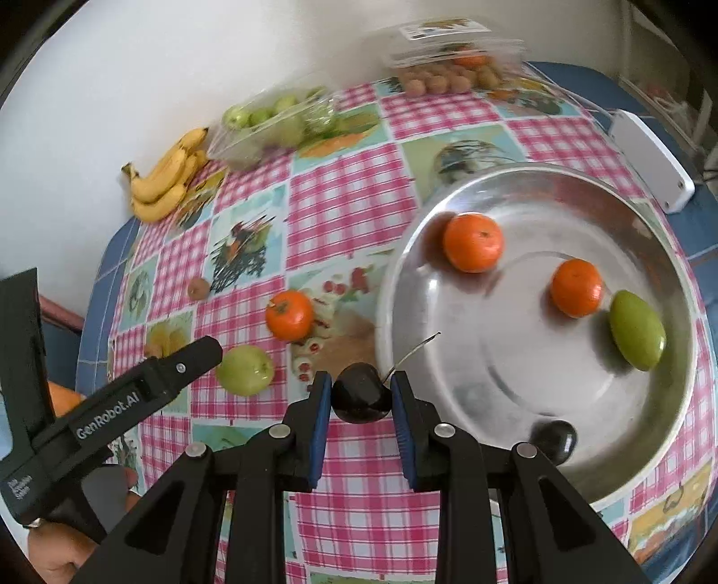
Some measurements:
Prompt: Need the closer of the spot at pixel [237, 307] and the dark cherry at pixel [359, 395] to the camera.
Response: dark cherry at pixel [359, 395]

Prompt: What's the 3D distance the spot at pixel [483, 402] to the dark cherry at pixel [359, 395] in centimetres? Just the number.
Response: 8.7

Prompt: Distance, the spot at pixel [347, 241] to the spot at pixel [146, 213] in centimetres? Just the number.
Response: 43.0

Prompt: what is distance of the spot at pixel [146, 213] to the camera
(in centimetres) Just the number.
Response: 37.8

